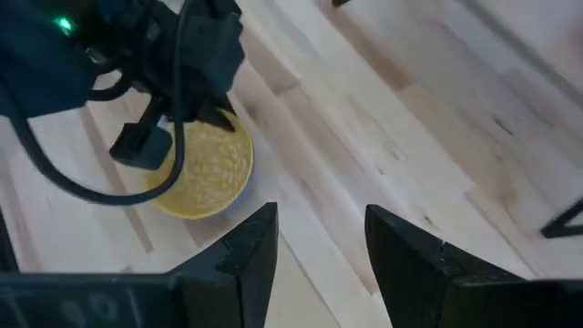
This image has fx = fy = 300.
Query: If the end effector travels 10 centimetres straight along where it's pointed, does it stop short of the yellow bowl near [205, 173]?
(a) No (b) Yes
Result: b
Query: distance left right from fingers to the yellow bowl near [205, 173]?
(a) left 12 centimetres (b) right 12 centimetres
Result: a
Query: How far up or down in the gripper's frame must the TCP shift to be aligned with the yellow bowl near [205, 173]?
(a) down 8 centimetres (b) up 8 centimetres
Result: a
